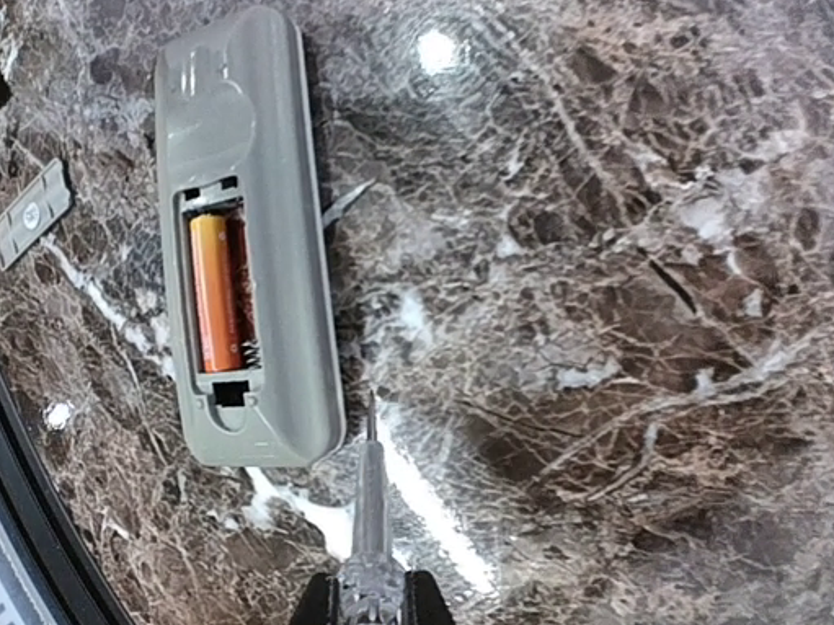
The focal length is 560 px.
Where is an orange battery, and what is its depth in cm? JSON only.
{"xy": [209, 235], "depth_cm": 14.5}
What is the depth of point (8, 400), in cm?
21.4
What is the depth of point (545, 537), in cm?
13.5
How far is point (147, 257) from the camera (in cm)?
18.0
